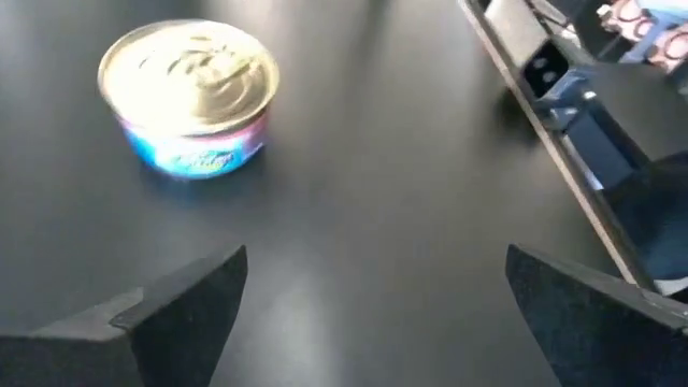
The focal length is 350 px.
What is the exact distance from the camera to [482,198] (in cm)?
24.7

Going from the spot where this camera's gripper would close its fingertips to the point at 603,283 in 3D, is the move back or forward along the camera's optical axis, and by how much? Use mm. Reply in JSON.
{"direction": "back", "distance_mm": 33}

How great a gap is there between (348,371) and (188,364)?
4.25 inches

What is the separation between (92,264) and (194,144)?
0.074m

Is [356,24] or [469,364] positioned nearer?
[469,364]

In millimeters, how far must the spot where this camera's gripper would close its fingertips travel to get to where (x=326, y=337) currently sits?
82

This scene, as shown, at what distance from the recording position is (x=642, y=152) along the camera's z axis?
2.756 ft

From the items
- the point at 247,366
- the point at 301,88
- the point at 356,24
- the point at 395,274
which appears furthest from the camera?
the point at 356,24

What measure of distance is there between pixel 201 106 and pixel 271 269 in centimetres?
9.1

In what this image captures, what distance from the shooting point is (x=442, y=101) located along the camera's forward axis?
0.296 meters

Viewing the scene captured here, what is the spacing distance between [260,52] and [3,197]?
149 mm

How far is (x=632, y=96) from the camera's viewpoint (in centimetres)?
98.0

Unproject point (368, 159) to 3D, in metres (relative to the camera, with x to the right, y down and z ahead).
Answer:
(0.014, -0.026, 0.240)

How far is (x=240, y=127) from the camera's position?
18.0 centimetres

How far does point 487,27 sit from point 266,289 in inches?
14.43

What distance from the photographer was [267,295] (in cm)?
17.5

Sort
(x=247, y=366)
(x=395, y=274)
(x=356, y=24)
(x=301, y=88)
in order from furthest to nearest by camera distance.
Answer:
(x=356, y=24) → (x=301, y=88) → (x=395, y=274) → (x=247, y=366)

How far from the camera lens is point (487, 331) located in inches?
7.64

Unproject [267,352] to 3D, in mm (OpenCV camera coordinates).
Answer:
(-37, 72, 162)

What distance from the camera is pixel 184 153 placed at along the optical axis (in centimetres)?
17.8

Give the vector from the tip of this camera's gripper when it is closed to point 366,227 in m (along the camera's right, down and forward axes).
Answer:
(0.001, -0.001, 0.101)

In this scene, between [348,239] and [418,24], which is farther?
[418,24]

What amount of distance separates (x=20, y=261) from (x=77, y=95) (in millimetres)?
108

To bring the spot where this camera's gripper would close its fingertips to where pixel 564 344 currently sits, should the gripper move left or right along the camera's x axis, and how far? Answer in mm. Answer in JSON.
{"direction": "right", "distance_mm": 42}

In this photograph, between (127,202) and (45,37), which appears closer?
(127,202)

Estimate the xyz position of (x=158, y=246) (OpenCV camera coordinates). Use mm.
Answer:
(-95, 25, 175)

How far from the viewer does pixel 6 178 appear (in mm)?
174
